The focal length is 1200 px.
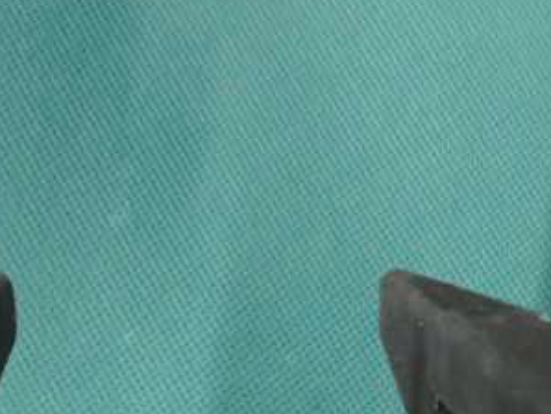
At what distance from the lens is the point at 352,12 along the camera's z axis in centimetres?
25.1

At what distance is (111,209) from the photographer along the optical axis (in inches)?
9.12

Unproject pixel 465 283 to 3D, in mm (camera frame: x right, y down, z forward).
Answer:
(38, 15, 243)

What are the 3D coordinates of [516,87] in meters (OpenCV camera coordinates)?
(0.050, -0.025, 0.255)

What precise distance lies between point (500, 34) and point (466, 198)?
37mm

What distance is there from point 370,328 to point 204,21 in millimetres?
70

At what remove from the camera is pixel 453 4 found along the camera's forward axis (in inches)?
10.08

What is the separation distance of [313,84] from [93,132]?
4.6 centimetres

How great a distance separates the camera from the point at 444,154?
0.815ft

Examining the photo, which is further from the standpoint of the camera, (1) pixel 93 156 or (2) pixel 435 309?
(1) pixel 93 156

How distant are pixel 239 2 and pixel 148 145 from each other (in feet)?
0.118

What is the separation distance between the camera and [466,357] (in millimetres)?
120

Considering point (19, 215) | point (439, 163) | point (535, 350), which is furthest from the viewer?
point (439, 163)

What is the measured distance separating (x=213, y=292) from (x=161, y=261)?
0.039ft

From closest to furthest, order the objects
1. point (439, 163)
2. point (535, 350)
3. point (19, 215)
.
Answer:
point (535, 350), point (19, 215), point (439, 163)

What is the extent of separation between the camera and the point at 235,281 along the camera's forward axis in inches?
9.20

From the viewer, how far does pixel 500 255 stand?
0.806 ft

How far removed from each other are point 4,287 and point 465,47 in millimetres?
134

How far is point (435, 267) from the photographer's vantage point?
24.3 cm

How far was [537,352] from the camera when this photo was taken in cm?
11.3

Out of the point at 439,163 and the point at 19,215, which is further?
the point at 439,163

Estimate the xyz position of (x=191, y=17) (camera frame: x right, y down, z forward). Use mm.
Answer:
(-17, -38, 244)
